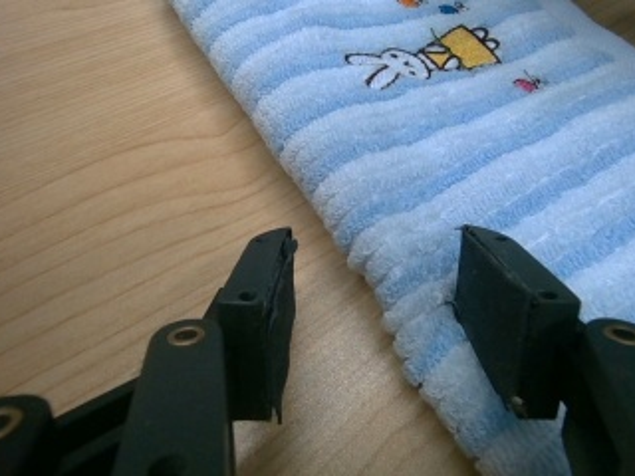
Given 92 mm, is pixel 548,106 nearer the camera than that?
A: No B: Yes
A: No
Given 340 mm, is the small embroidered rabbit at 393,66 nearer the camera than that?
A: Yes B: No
A: Yes
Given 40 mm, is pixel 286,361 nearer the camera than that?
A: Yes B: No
B: No
